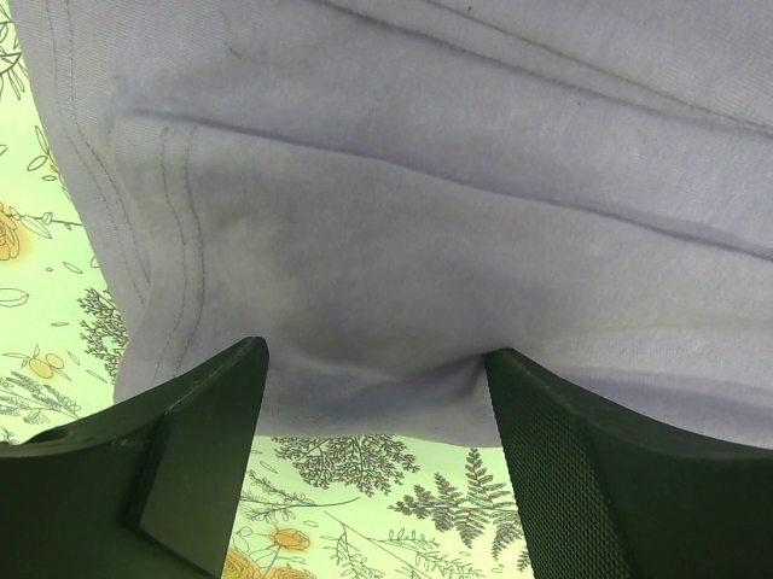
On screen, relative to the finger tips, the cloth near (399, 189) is higher.
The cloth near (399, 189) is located 5 cm from the end effector's fingertips.
